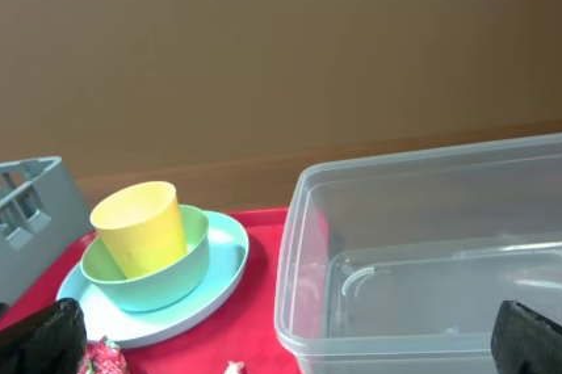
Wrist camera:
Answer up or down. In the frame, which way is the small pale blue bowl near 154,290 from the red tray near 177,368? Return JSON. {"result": "up"}
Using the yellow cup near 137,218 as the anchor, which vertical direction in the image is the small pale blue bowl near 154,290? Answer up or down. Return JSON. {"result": "down"}
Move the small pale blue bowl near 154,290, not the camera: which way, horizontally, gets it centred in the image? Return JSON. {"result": "right"}
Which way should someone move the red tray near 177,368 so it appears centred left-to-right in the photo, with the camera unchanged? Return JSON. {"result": "right"}
